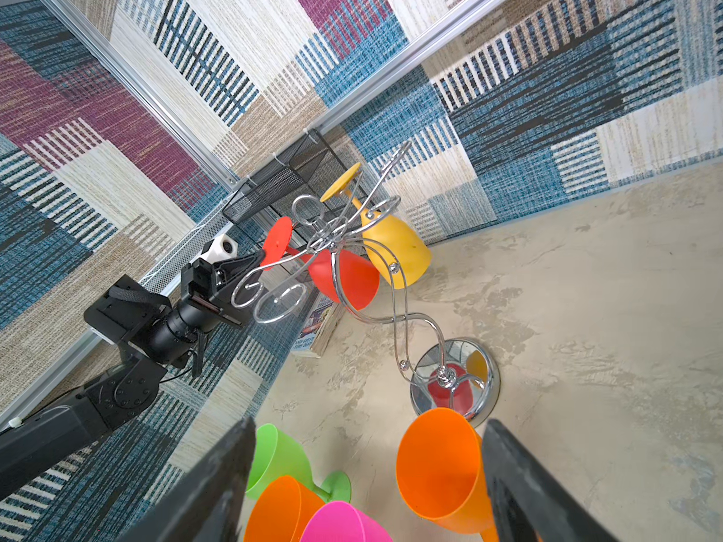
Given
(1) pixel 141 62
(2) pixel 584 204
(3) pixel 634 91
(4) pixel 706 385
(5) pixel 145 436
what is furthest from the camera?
(1) pixel 141 62

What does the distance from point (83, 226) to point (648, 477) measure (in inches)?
39.68

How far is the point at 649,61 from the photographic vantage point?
1.448 ft

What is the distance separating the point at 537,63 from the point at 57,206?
0.96 m

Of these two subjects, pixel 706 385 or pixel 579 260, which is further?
pixel 579 260

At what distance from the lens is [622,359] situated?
37.1 cm

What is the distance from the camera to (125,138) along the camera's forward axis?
30.08 inches

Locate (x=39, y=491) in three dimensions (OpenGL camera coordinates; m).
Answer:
(-0.586, -0.374, -0.570)

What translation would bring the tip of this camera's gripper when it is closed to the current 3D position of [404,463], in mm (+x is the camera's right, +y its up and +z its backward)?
(39, -122, -197)

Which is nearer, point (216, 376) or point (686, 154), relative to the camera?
point (686, 154)

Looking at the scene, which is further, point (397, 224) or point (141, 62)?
point (141, 62)

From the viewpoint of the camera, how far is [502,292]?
1.809 ft

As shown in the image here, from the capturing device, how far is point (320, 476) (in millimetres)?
545

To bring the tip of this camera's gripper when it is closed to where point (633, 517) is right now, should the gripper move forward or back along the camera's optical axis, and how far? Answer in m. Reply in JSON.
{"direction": "forward", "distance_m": 0.191}

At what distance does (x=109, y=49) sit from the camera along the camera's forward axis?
747 mm

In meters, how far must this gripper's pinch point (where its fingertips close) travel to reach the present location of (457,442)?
0.26

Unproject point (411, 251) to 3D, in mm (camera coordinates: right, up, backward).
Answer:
(73, 26, -438)

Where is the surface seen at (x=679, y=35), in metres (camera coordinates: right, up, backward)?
(0.445, 0.307, -0.413)

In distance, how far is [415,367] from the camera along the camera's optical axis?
0.54m

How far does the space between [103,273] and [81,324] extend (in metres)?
0.11

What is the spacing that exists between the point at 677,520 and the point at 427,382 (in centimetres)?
29.2

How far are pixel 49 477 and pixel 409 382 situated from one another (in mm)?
690

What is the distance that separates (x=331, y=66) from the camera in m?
0.59

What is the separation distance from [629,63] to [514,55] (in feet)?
0.54

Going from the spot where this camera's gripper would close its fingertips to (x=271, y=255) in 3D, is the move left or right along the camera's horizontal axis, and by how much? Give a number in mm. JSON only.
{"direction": "left", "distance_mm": 124}

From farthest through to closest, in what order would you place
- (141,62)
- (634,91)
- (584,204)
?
(141,62), (584,204), (634,91)

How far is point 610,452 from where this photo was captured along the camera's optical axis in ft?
1.07
